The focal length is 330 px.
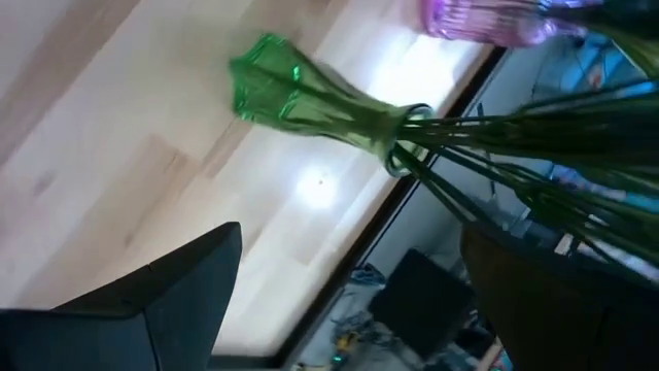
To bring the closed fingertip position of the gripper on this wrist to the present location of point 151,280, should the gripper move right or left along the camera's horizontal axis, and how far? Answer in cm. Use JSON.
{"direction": "left", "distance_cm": 4.6}

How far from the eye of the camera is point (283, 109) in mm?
194

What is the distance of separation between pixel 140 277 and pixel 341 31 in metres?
0.241

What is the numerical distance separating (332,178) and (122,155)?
184 mm

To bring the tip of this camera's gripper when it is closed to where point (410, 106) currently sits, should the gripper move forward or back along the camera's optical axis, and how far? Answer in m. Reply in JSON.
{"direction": "forward", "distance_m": 0.042}

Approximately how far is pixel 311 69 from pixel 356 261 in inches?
10.19

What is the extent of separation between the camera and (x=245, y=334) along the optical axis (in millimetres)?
340

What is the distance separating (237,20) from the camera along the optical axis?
0.205 meters

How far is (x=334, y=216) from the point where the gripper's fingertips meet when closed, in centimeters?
24.8

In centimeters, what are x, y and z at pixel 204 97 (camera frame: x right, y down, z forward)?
(-7.8, -5.4, 21.2)

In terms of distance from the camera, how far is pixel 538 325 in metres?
0.074

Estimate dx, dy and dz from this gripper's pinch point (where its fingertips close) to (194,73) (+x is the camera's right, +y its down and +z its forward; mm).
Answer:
(-91, -84, 92)

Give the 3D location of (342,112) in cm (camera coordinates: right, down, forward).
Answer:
(0.8, -3.6, 17.4)

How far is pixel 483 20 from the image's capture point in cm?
27.9

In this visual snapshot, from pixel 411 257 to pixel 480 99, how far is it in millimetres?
2276

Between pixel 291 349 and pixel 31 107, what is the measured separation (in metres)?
0.341

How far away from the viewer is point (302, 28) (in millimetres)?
237

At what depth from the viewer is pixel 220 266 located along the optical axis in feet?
0.293

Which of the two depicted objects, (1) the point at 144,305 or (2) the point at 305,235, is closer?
(1) the point at 144,305

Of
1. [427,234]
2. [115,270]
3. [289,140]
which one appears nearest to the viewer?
[115,270]

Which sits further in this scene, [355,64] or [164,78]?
[355,64]

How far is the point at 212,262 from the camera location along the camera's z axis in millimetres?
84

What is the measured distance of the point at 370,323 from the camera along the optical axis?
263.9 centimetres

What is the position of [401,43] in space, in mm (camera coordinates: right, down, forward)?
(69, -130, 313)

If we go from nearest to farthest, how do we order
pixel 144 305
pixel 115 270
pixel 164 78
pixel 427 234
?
1. pixel 144 305
2. pixel 164 78
3. pixel 115 270
4. pixel 427 234

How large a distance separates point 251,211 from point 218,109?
0.302 ft
